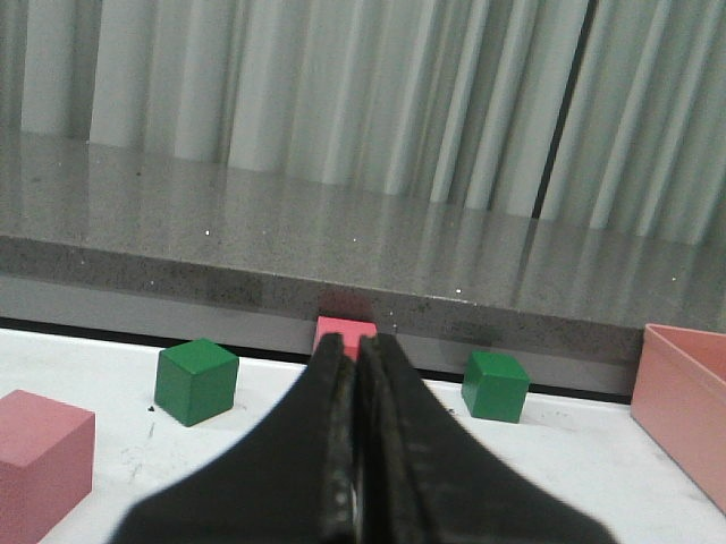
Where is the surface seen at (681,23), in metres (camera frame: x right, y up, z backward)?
(0.650, 0.458, -1.148)

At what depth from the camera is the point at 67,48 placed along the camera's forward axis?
1.07 m

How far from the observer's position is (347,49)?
1.10 m

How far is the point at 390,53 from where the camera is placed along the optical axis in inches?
44.34

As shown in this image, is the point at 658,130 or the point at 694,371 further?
the point at 658,130

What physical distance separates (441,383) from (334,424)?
0.54 metres

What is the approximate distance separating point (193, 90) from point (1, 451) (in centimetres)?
91.0

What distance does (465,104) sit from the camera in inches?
45.75

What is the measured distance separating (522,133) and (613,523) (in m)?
0.90

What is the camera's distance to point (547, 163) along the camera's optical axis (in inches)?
48.26

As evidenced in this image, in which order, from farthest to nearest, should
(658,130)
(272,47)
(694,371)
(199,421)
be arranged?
(658,130)
(272,47)
(694,371)
(199,421)

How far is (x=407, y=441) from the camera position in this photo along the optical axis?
0.251 ft

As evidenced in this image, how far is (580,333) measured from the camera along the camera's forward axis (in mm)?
603

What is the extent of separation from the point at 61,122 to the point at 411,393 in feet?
3.98

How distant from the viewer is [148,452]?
415 millimetres

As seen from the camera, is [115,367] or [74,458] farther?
[115,367]

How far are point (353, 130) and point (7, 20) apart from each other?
2.231 feet

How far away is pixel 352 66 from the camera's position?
110.4cm

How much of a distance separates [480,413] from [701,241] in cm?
99.5

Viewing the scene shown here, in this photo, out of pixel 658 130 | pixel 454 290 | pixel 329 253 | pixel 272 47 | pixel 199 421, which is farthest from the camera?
pixel 658 130

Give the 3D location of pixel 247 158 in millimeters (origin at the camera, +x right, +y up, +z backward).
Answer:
(-238, 182, -1145)

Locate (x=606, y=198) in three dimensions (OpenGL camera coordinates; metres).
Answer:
(0.536, 0.106, -1.237)

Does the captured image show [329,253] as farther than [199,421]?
Yes
